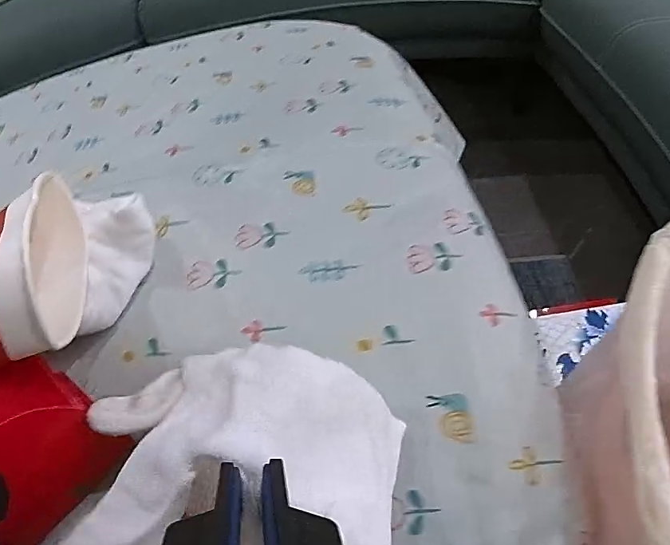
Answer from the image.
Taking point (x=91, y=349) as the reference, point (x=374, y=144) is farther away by 70 mm.
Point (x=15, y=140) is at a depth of 311 mm.
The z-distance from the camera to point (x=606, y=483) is 144 mm.
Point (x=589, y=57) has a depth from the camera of 623 mm.
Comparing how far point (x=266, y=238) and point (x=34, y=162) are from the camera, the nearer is point (x=266, y=238).
